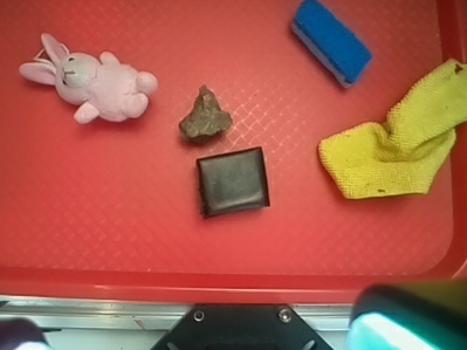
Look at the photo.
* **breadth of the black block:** 46 mm
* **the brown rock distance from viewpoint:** 274 mm
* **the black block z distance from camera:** 264 mm
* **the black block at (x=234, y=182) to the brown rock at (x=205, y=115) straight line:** 52 mm
